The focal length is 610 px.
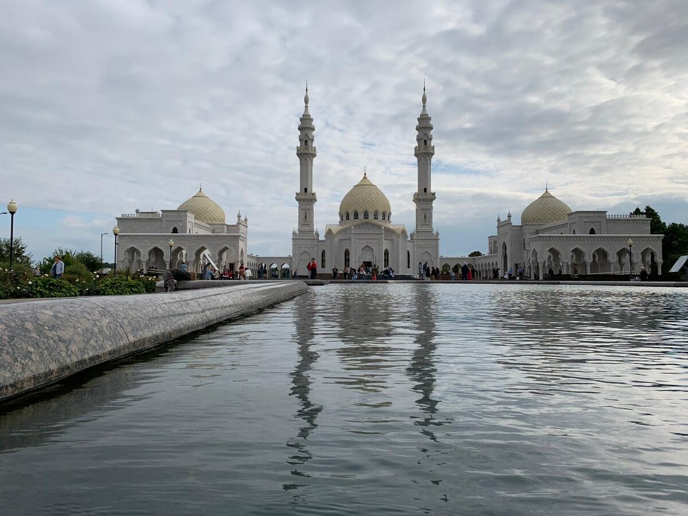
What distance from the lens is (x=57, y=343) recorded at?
15.3 ft

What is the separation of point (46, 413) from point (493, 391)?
274 centimetres

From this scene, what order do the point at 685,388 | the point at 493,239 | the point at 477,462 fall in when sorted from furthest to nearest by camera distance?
1. the point at 493,239
2. the point at 685,388
3. the point at 477,462

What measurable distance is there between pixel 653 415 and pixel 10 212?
64.3ft

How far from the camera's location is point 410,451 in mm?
2709

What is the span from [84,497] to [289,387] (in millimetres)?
2017

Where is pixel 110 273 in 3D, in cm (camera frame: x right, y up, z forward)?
(-727, -49, 1906)

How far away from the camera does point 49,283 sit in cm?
1447

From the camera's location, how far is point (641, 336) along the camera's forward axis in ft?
23.8

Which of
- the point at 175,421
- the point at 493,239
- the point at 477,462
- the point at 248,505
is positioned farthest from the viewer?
the point at 493,239

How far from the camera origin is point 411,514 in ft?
6.73

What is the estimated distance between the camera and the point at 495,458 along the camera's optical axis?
2.62 meters

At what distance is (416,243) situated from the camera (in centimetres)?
6366

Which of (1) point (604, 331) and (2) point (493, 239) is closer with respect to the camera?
(1) point (604, 331)

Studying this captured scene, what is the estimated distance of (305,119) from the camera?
61969 mm

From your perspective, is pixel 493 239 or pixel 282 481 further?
pixel 493 239

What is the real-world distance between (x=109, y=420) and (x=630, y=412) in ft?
9.54

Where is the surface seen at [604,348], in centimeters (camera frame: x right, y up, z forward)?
(261, -91, 616)

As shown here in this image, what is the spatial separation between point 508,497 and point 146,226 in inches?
2408

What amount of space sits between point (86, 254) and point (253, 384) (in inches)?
1528

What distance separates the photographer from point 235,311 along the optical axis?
1021 cm

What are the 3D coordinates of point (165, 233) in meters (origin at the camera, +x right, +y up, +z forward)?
(-16.82, 2.35, 57.72)

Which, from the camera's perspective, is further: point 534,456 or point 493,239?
point 493,239
